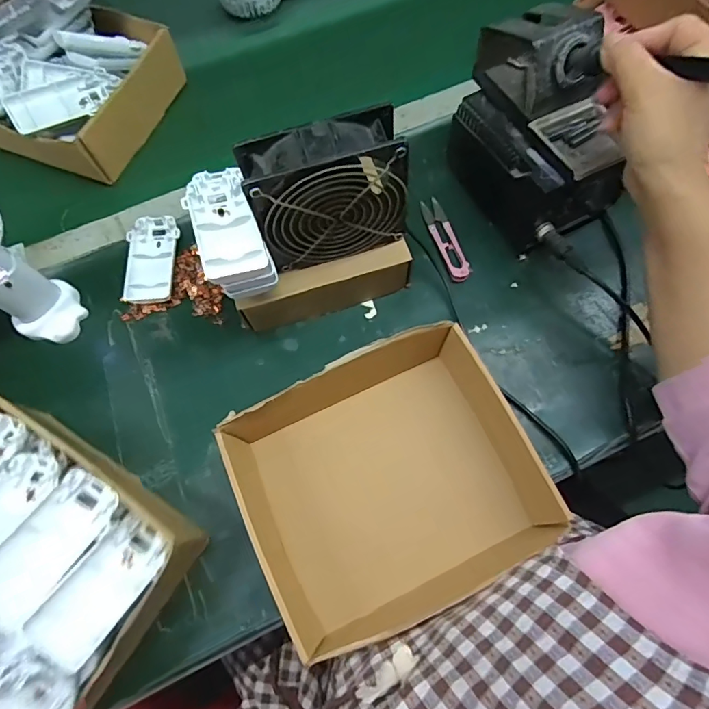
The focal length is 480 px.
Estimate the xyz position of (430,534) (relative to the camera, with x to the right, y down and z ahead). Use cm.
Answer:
(6.6, 15.6, 41.7)

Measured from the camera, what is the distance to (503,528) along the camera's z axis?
1.320ft

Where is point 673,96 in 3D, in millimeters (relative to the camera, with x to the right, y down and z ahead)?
(209, -169, 307)

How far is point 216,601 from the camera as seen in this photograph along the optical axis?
388 millimetres

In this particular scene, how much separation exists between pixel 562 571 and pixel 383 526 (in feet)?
0.588

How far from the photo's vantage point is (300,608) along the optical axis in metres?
0.380

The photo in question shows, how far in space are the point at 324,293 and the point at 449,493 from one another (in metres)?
0.218

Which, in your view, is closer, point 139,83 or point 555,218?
point 555,218

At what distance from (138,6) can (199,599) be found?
2.466 feet

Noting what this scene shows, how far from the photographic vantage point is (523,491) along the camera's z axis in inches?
15.86

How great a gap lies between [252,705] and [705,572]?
0.422 meters

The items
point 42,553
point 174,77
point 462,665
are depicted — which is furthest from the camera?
point 174,77

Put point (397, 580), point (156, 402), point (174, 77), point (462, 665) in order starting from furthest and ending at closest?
point (174, 77) > point (156, 402) > point (397, 580) > point (462, 665)

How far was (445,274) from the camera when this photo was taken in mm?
479

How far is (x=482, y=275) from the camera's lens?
1.568 ft

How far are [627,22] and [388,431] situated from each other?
55.5cm

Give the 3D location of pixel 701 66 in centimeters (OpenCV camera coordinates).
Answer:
(22.0, -18.2, 29.6)

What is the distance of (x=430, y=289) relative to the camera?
1.576 feet

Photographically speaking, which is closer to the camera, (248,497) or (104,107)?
(248,497)

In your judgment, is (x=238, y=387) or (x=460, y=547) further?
(x=238, y=387)

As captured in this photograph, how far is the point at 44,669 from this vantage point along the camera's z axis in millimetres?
293

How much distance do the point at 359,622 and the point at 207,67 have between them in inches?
25.92

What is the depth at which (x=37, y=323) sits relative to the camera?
468mm
